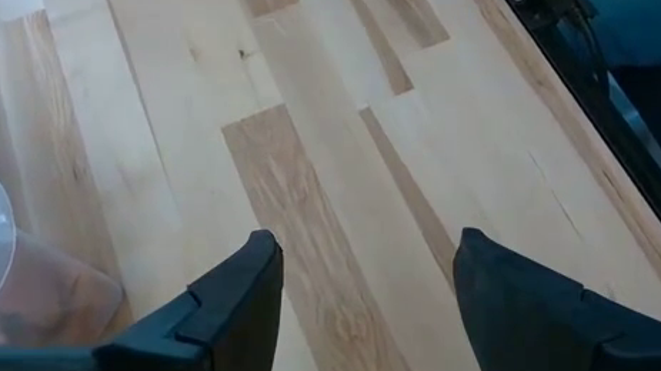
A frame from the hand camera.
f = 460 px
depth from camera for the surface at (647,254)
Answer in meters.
roughly 0.289 meters
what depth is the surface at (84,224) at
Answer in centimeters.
roughly 29.0 centimeters
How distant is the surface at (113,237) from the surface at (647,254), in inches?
roughly 13.1 inches
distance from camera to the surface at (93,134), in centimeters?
roughly 31.0 centimeters
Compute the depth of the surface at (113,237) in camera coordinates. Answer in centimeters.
roughly 28.8 centimeters
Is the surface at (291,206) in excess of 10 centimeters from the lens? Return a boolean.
true
